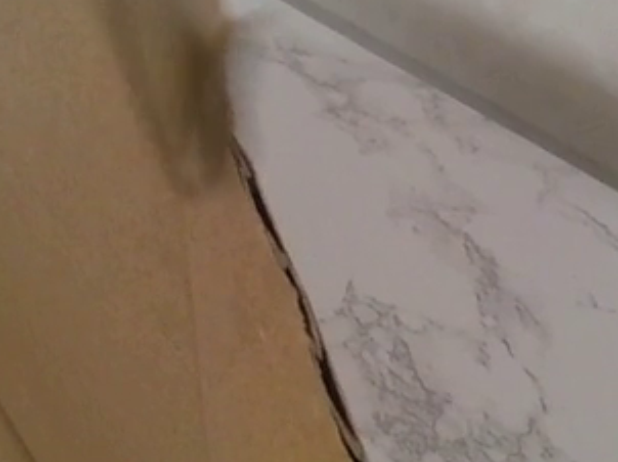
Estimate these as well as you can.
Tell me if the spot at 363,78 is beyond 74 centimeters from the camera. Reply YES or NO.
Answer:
NO.
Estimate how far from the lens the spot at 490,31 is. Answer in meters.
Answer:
The estimated depth of the spot at 490,31 from the camera is 0.422 meters.
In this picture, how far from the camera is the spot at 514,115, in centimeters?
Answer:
The depth of the spot at 514,115 is 43.0 centimeters.
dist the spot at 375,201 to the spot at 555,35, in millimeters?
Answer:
The distance from the spot at 375,201 to the spot at 555,35 is 123 millimeters.
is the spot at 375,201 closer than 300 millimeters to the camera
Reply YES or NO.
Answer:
NO.
